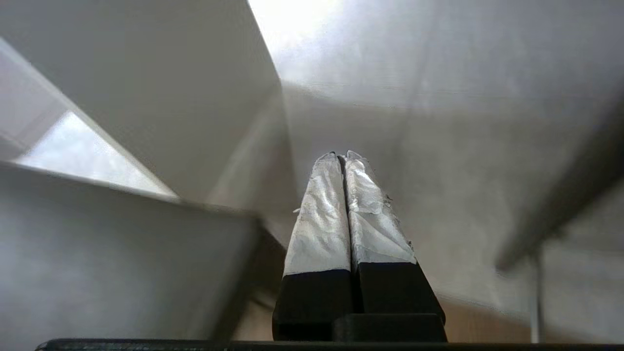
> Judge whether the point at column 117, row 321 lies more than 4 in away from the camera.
yes
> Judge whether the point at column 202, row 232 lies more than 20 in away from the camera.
no
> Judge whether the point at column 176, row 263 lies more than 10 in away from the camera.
no
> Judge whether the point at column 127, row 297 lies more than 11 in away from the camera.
no
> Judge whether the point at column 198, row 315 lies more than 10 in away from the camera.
no
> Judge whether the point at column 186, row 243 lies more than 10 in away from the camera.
no
